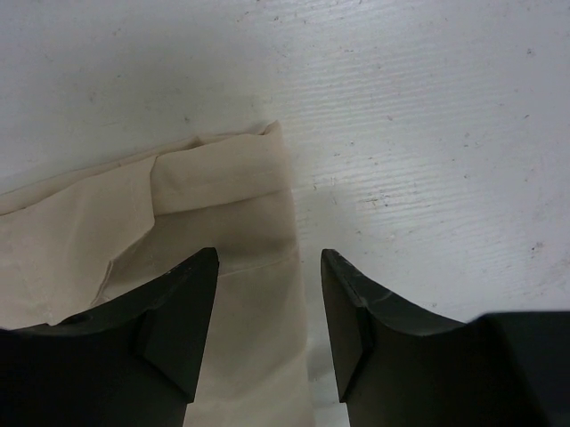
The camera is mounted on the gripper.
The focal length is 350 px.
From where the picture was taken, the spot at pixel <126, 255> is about 5.8 in away.
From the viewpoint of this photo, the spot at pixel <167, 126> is 6.3 in away.
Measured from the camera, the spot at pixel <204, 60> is 5.9 in away.
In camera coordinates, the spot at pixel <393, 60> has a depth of 6.2 in.
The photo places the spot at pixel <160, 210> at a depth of 5.7 in.
